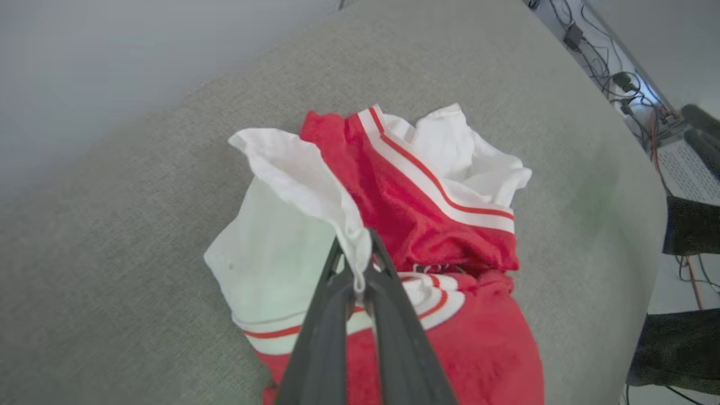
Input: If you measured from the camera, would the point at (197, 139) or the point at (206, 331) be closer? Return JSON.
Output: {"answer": "point at (206, 331)"}
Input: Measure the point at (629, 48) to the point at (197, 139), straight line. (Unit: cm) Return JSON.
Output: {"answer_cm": 151.6}
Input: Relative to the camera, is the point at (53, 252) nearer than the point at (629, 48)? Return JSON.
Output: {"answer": true}
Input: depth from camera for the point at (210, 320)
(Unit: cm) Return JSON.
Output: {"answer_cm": 17.5}
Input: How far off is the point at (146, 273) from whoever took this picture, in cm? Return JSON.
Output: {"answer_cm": 17.1}
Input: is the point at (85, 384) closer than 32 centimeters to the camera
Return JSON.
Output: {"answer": true}
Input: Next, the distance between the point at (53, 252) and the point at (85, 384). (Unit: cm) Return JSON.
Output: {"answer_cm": 7.9}
